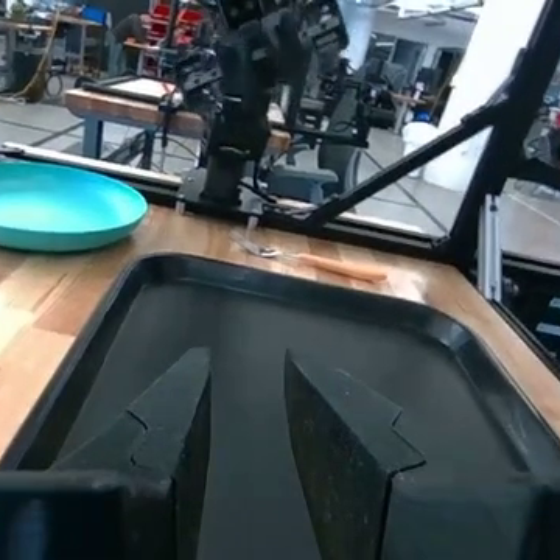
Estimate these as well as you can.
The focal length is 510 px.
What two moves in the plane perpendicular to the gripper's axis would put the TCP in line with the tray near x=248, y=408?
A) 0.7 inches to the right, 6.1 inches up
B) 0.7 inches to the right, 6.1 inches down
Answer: B) 0.7 inches to the right, 6.1 inches down
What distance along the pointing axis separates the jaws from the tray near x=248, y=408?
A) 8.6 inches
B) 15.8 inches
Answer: A) 8.6 inches
